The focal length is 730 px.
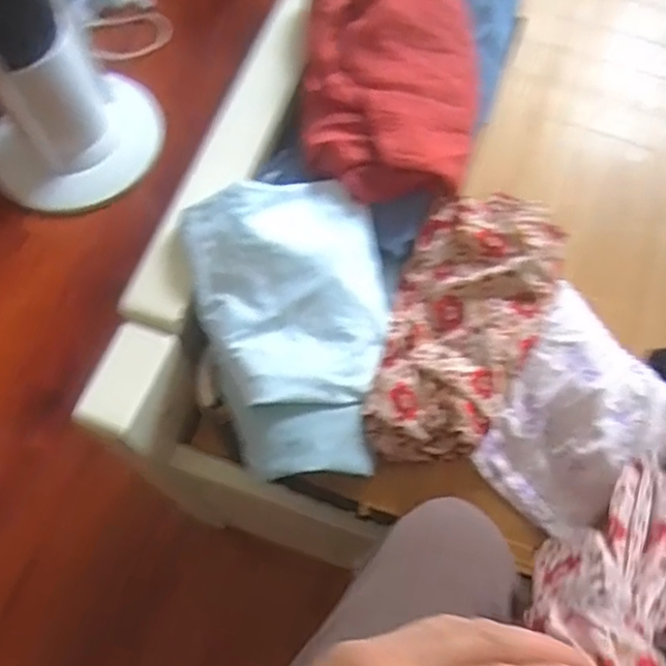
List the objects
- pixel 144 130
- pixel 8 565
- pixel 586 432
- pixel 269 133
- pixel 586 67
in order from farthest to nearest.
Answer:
pixel 144 130 → pixel 8 565 → pixel 586 67 → pixel 269 133 → pixel 586 432

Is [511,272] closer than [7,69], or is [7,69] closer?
[511,272]

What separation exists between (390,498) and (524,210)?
302mm

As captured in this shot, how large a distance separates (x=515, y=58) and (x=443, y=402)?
43.5 centimetres

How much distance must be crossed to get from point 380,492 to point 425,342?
0.465 ft

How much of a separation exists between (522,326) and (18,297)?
0.897m

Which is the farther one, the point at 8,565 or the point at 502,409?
the point at 8,565

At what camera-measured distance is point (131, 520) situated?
3.638ft

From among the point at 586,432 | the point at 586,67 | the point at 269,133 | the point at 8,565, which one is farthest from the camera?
the point at 8,565

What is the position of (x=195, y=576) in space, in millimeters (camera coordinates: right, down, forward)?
(-227, 404, 1186)

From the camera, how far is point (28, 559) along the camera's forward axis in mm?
1062

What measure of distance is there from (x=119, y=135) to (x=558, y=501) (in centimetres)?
101.4

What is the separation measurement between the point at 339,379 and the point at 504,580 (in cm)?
21.2

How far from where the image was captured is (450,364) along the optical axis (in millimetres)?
643

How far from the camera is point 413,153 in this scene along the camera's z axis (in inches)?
25.76

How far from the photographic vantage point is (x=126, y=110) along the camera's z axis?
4.324 feet

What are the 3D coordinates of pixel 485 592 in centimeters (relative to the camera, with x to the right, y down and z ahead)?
(12.0, 20.3, 55.5)

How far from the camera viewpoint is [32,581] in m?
1.052

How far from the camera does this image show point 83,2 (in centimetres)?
139.0

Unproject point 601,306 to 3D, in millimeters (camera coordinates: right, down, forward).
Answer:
(262, -25, 703)

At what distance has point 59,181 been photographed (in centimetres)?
126.6

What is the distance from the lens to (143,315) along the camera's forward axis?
644 millimetres

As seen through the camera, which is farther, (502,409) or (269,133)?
(269,133)
